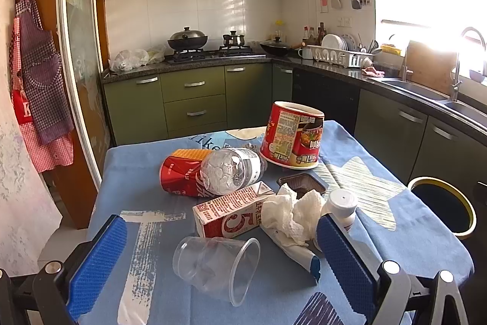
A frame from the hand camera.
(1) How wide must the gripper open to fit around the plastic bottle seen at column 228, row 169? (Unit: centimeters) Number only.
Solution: 6.1
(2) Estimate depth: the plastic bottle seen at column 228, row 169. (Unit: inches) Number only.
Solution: 12.6
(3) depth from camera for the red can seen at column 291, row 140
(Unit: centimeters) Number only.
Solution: 41.6
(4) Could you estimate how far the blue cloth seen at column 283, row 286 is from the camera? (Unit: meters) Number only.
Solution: 0.241
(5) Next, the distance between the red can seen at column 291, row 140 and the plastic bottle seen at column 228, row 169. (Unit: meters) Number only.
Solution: 0.160
